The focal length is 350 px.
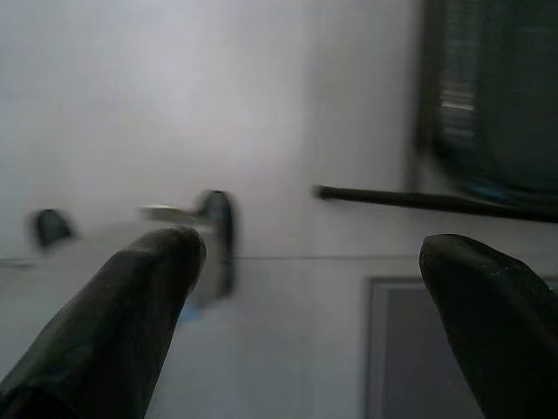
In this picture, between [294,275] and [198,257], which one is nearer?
[198,257]

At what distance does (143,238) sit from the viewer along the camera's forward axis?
0.09 meters

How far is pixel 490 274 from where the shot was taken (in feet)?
0.24

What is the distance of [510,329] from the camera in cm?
6.6

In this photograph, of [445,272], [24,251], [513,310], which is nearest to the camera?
[513,310]

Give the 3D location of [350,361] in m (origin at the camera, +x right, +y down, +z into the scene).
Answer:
(0.139, 0.306, 0.690)

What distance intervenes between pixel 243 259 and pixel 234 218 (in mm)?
79

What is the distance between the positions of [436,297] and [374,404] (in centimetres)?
72.2

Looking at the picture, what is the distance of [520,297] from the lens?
67 millimetres

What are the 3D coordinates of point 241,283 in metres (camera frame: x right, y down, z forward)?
(-0.071, 0.145, 0.661)

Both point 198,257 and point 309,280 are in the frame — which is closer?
point 198,257

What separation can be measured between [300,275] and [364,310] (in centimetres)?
14.2

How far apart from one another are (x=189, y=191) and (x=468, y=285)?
581 mm

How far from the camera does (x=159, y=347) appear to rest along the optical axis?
79 millimetres

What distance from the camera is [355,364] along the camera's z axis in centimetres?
69.1

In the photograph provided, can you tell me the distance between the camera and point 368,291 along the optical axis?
2.198ft

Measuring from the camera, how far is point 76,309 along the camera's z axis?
2.44 inches

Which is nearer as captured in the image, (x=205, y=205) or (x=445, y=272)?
(x=445, y=272)

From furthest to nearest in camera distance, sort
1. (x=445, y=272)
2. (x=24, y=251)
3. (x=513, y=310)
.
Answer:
(x=24, y=251), (x=445, y=272), (x=513, y=310)

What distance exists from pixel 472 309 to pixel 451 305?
1.0 cm

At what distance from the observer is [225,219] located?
2.077ft

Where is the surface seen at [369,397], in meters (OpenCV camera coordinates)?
(0.178, 0.381, 0.698)
